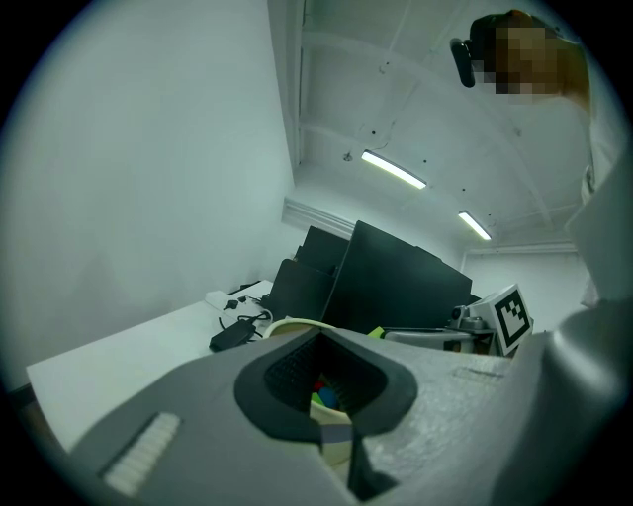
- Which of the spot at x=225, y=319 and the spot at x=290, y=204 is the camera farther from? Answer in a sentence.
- Between the spot at x=225, y=319 and the spot at x=290, y=204, the one lying at greater depth is the spot at x=290, y=204.
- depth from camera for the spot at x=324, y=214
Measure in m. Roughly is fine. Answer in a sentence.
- From the viewpoint of this photo, the spot at x=324, y=214 is 3.0 m away.
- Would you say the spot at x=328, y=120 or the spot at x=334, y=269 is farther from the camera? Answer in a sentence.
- Checking the spot at x=328, y=120 against the spot at x=334, y=269, the farther from the camera turns out to be the spot at x=328, y=120.
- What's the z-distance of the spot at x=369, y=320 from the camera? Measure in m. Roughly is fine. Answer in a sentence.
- The depth of the spot at x=369, y=320 is 0.4 m.
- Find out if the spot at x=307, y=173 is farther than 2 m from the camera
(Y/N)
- Y
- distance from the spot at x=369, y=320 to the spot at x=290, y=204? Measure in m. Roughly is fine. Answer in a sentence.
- In the real scene, the spot at x=369, y=320 and the spot at x=290, y=204 are separated by 3.0 m, point to point.
